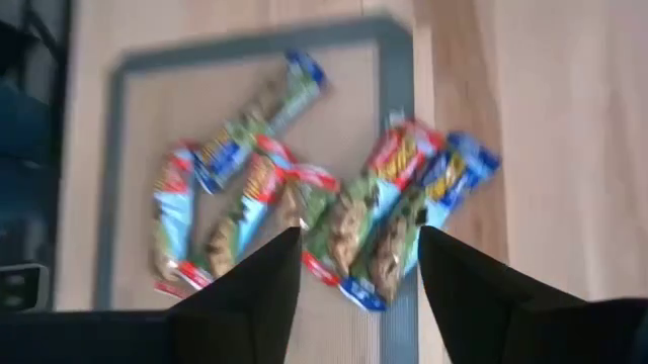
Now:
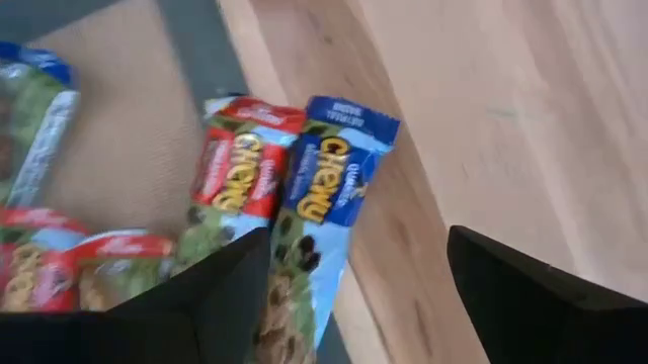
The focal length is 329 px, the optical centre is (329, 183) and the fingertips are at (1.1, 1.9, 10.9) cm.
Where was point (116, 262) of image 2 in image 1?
[308, 184]
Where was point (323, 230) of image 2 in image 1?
[435, 206]
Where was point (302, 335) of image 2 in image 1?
[400, 261]
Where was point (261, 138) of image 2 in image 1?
[416, 144]
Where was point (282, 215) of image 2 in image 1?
[414, 189]
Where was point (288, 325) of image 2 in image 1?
[395, 251]
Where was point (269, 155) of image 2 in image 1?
[418, 155]
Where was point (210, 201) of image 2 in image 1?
[376, 168]
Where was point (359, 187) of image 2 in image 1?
[464, 191]
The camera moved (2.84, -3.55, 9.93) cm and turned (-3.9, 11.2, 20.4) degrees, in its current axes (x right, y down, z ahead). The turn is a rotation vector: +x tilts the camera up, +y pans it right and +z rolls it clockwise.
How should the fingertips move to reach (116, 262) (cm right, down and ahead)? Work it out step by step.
Same point in image 1: (308, 184)
Lens distortion: small
Without the rotation = (308, 184) rotated by (3.9, -11.2, -20.4) degrees = (241, 181)
Disparity in x = 241 − 116 = 125 px
Pixels from centre = 241 − 329 = -88 px
Depth = (focal length × move right − pixels from centre × move ahead) ÷ disparity = (329 × 2.84 − (-88) × 9.93) ÷ 125 = (934.36 − (-873.84)) ÷ 125 = 1808.2 ÷ 125 = 14.5 cm
Right of the camera = (x − centre x) × depth ÷ focal length = (116 − 329) × 14.5 ÷ 329 = -9.4 cm
Down from the camera = (y − centre y) × depth ÷ focal length = (262 − 183) × 14.5 ÷ 329 = 3.5 cm
Offset = (right, down, depth) − fingertips = (-9.4, 3.5, 14.5) − (1.1, 1.9, 10.9) = (-10.5, 1.6, 3.6) cm
Would closing now pinch that exact spot? no
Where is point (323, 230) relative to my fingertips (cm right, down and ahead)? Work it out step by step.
Same point in image 1: (435, 206)
Lens distortion: small
Without the rotation = (435, 206) rotated by (3.9, -11.2, -20.4) degrees = (366, 158)
Disparity in y = 158 − 230 = -72 px
Pixels from centre = 158 − 183 = -25 px
Depth = (focal length × move down − pixels from centre × move ahead) ÷ disparity = (329 × (-3.55) − (-25) × 9.93) ÷ (-72) = (-1167.95 − (-248.25)) ÷ (-72) = -919.7 ÷ (-72) = 12.8 cm
Right of the camera = (x − centre x) × depth ÷ focal length = (323 − 329) × 12.8 ÷ 329 = -0.2 cm
Down from the camera = (y − centre y) × depth ÷ focal length = (230 − 183) × 12.8 ÷ 329 = 1.8 cm
Offset = (right, down, depth) − fingertips = (-0.2, 1.8, 12.8) − (1.1, 1.9, 10.9) = (-1.3, -0.1, 1.9) cm
Would closing now pinch that exact spot? no
